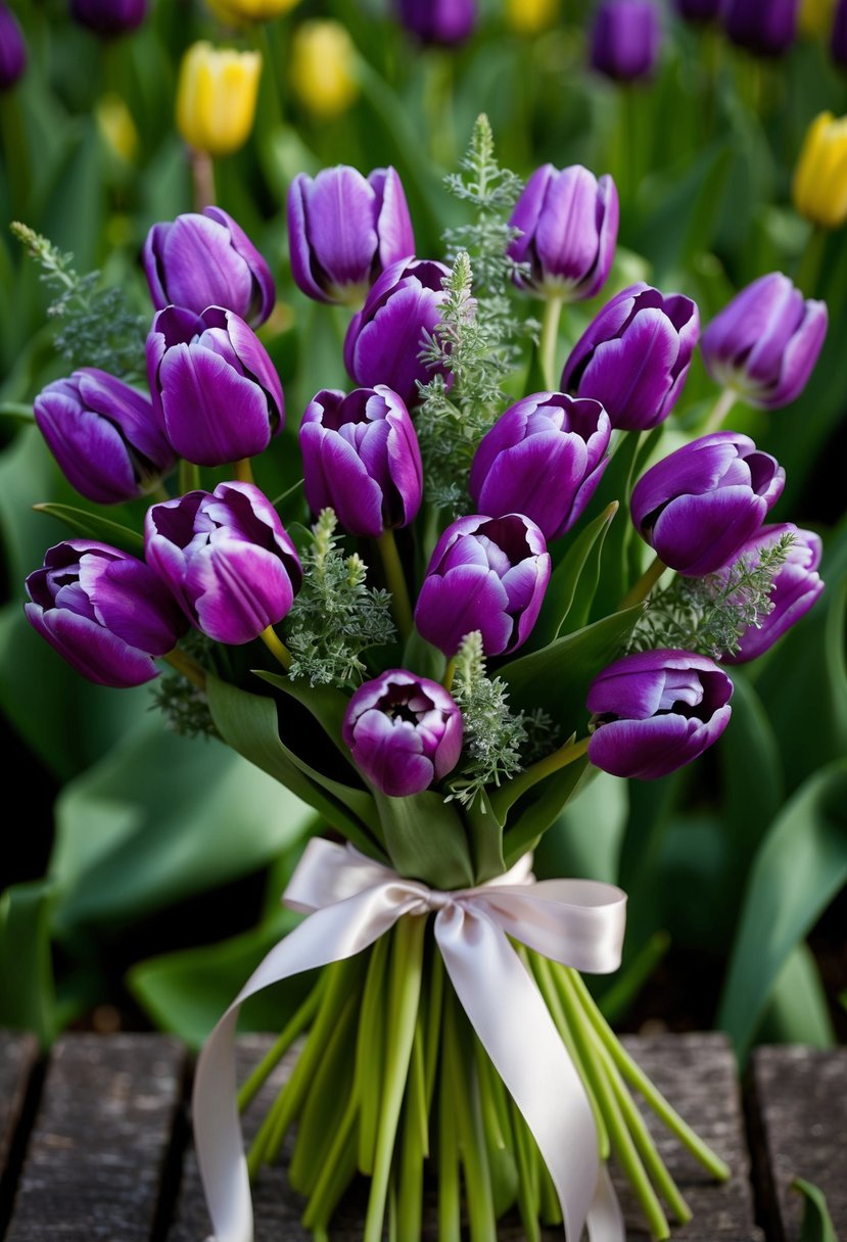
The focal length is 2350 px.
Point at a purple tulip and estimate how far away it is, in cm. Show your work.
Location: (225, 561)
Edges: (177, 499), (276, 622)
Span in the image = sqrt((276 - 177)^2 + (622 - 499)^2) = 158 px
Real span ≈ 5.5 cm
Distance from the camera = focal length * real span / span in the image = 2350 * 5.5 / 158 = 81.8 cm
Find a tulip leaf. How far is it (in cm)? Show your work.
Location: (94, 527)
Edges: (34, 505), (143, 545)
Span in the image = sqrt((143 - 34)^2 + (545 - 505)^2) = 116 px
Real span ≈ 4.5 cm
Distance from the camera = focal length * real span / span in the image = 2350 * 4.5 / 116 = 91.2 cm
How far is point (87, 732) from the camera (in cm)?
144.0
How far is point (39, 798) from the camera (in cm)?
159.1
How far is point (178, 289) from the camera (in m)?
0.895
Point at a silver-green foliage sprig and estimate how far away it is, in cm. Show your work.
Location: (334, 613)
Edges: (332, 510), (334, 684)
Span in the image = sqrt((334 - 332)^2 + (684 - 510)^2) = 174 px
Real span ≈ 6.4 cm
Distance from the camera = focal length * real span / span in the image = 2350 * 6.4 / 174 = 86.4 cm
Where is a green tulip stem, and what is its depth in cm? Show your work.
Location: (395, 582)
Edges: (386, 527), (405, 641)
Span in the image = sqrt((405 - 386)^2 + (641 - 527)^2) = 116 px
Real span ≈ 4.4 cm
Distance from the camera = focal length * real span / span in the image = 2350 * 4.4 / 116 = 89.1 cm
